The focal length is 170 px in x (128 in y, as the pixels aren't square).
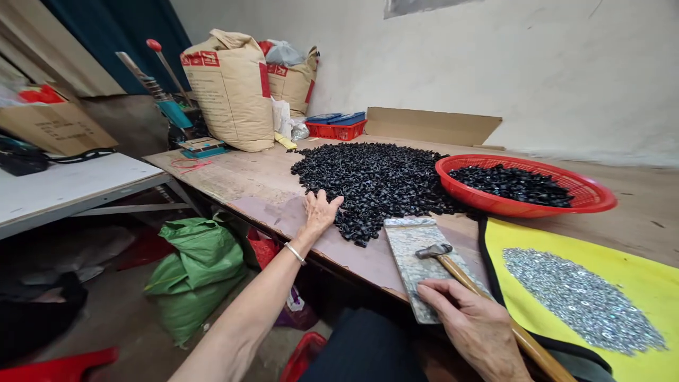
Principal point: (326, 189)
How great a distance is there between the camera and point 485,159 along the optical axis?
1.687 ft

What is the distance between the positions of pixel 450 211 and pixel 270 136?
885 mm

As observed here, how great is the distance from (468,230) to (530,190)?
0.220 metres

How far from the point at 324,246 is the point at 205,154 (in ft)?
2.741

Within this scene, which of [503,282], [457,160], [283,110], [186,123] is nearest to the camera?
[503,282]

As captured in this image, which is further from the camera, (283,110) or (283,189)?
(283,110)

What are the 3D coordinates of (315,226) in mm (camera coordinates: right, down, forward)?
(-22, 93, 321)

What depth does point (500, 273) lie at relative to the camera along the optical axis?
0.264 metres

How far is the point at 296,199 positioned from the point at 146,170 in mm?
693

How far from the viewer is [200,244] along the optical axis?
0.614 meters

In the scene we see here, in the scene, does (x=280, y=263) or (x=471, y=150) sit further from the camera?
(x=471, y=150)

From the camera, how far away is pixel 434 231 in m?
0.346

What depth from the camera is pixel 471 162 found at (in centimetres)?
52.2

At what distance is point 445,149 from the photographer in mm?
799

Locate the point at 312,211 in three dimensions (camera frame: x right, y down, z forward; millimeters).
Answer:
(-31, 62, 365)

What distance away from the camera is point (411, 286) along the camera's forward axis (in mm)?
252

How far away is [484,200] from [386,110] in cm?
82.9

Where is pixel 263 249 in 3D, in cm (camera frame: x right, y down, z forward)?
(-19.5, 24.1, 51.3)

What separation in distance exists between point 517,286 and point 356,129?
3.205 ft

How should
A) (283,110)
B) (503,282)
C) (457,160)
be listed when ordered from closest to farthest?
(503,282) < (457,160) < (283,110)

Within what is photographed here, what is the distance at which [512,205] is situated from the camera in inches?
12.94

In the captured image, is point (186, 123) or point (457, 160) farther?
point (186, 123)

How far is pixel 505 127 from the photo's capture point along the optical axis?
0.725 metres
